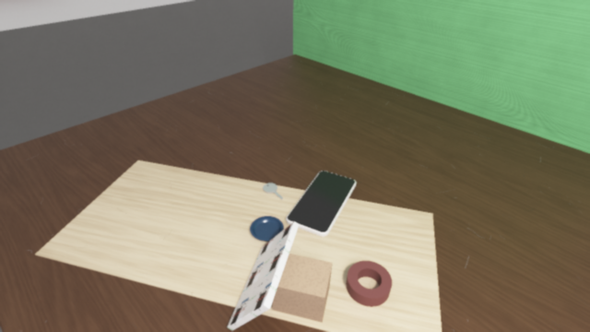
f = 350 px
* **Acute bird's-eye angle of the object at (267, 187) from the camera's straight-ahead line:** 38 deg
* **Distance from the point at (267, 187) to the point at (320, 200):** 10.2 cm
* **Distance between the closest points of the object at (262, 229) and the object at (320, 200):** 0.9 cm
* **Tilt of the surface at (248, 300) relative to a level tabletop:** 54 deg
